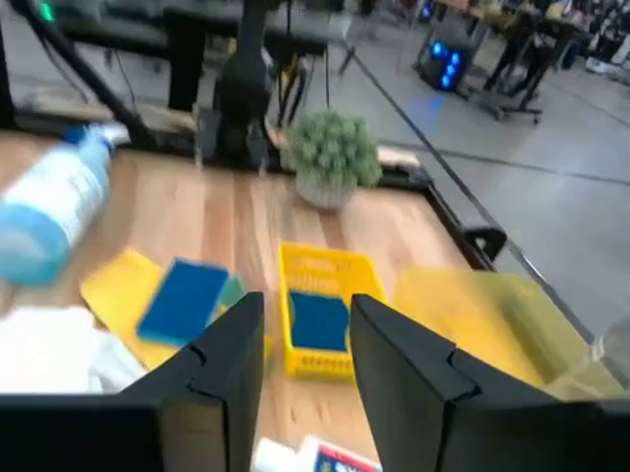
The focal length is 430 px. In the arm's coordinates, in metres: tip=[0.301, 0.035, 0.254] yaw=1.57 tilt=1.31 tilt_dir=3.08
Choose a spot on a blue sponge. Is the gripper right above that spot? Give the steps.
Blue sponge: at (182, 308)
Spot straight below the gripper: below the picture
Gap right in the picture ≈ -0.045 m
Gap up in the picture ≈ 0.231 m
Picture right, in the arm's axes = (cos(yaw), sin(yaw)) = (cos(1.57), sin(1.57)) = (0.001, 1.000)
Picture up, in the arm's axes = (-sin(yaw), cos(yaw)) = (-1.000, 0.001)
Move = gap right × picture right + gap up × picture up = -0.045 × (0.001, 1.000) + 0.231 × (-1.000, 0.001) = (-0.231, -0.045) m
Target = tip + move = (0.301, 0.035) + (-0.231, -0.045) = (0.070, -0.010) m
Distance to move = √((-0.231)² + (-0.045)²) = 0.235 m
Lined up (within 0.02 m)? 0.235 ≥ 0.02, so no
